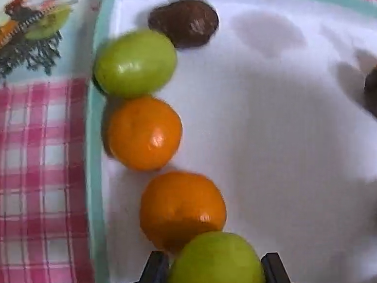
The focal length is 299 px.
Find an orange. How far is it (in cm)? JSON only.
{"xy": [182, 211], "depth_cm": 11.6}
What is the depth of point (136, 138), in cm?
12.3
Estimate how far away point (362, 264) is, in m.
0.16
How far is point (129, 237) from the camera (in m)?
0.14
